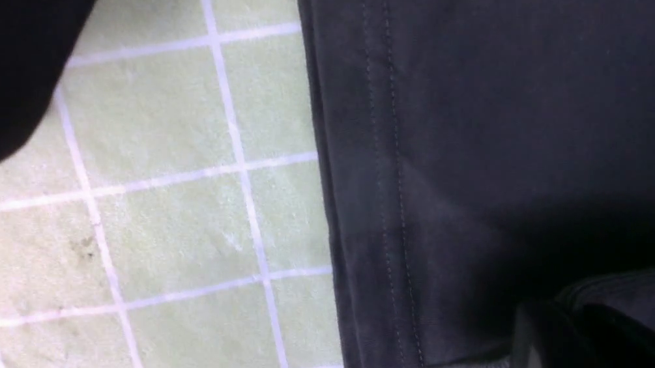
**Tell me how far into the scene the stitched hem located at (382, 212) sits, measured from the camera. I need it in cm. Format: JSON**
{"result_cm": 18.3}

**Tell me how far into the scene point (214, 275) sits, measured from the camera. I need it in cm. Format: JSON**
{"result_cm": 19.5}

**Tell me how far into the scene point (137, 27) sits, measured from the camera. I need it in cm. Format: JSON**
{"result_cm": 17.0}

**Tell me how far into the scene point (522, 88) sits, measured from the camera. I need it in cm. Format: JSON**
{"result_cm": 16.9}

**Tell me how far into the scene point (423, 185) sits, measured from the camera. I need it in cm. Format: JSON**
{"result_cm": 17.9}

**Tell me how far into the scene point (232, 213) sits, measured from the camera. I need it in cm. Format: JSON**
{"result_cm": 18.8}

